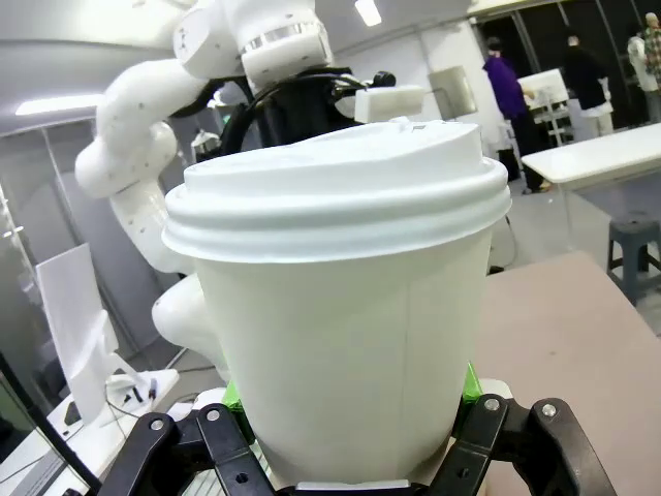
Input: So how far away from us is the spot at [13, 234] in this picture (metres)?
Output: approx. 1.98 meters
Input: So how far away from us is the spot at [632, 88] in this picture (metres)?
Output: approx. 4.39 meters
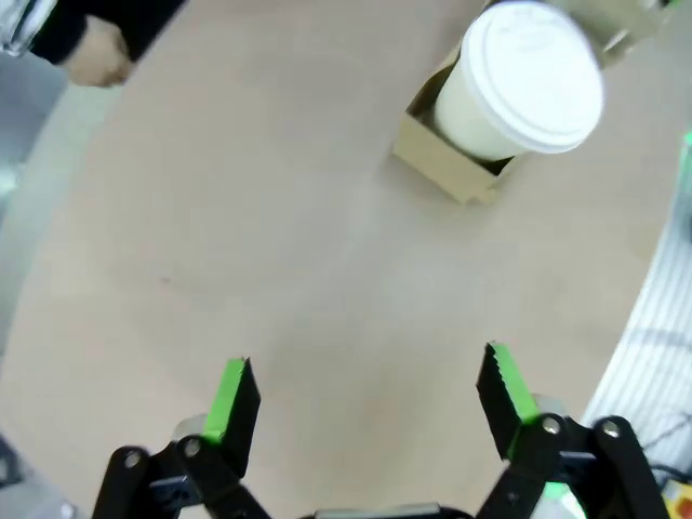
Input: So how far away from us is the spot at [487, 291] in this picture (metres)?
Output: approx. 0.34 meters
Input: So how far away from us is the spot at [564, 460] in this picture (metres)?
Output: approx. 0.09 meters
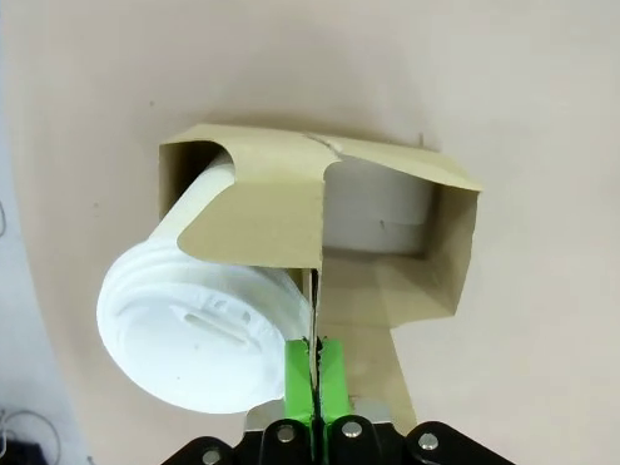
Input: So how far away from us is the spot at [450, 379] in this picture (metres)?
Output: approx. 0.39 meters
Input: So how far away from us is the spot at [130, 320] in this picture (metres)?
Output: approx. 0.16 meters
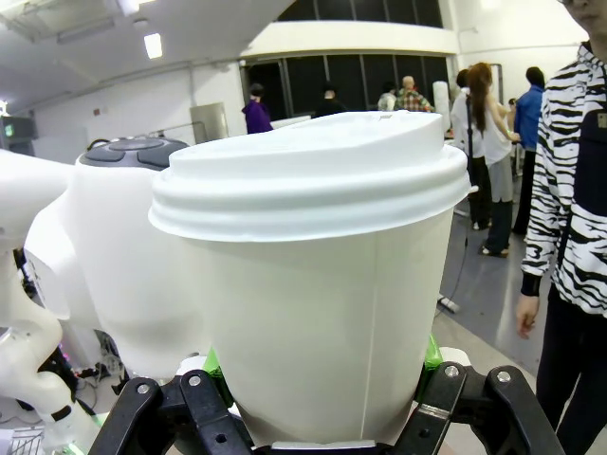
Input: So how far away from us is the spot at [508, 143] in this picture (metres)?
Output: approx. 2.55 meters
Input: So how far away from us is the spot at [379, 85] in this picture (metres)?
Output: approx. 6.70 meters
